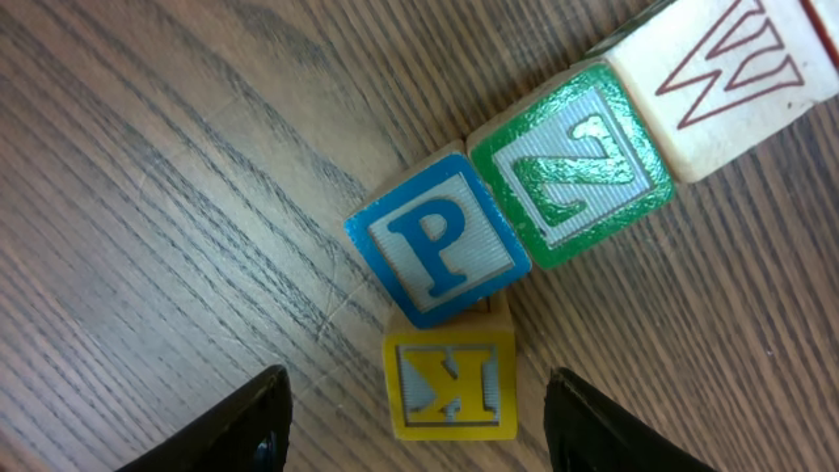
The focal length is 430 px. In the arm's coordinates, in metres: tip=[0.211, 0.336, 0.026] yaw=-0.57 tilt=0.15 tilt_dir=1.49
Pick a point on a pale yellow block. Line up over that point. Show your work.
Pale yellow block: at (450, 362)
Where the gripper would land: (416, 381)
Offset right in the picture ~ 0.008 m
Offset up in the picture ~ 0.005 m
Picture right, in the arm's axes = (cos(yaw), sin(yaw)) = (cos(-0.57), sin(-0.57)) = (0.842, -0.540)
Picture up, in the arm's axes = (-sin(yaw), cos(yaw)) = (0.540, 0.842)
Move = offset right * picture right + offset up * picture up = 0.008 * (0.842, -0.540) + 0.005 * (0.540, 0.842) = (0.009, 0.000) m
New position = tip + move = (0.211, 0.336) + (0.009, 0.000) = (0.220, 0.336) m
Length of the move = sqrt(0.009**2 + 0.000**2) = 0.009 m
Already lined up (within 0.02 m)? 0.009 < 0.02, so yes
